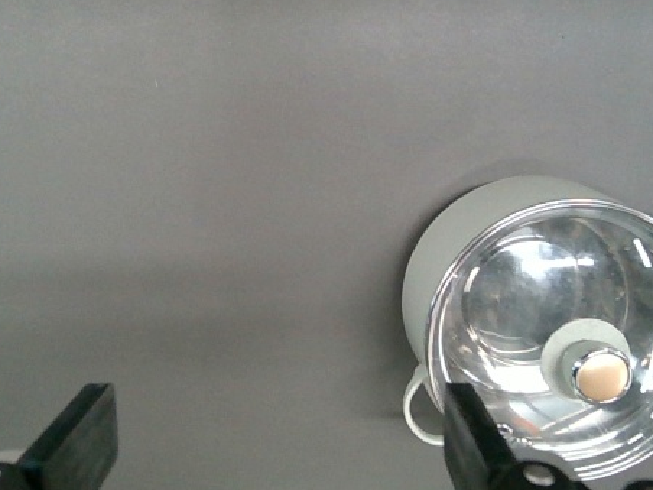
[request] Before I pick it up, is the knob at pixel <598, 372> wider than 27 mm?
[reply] Yes
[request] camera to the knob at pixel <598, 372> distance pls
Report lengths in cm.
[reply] 41 cm
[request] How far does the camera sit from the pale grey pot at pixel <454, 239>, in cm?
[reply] 50 cm
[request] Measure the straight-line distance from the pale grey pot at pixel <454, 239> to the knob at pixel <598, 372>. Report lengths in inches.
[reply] 6 in
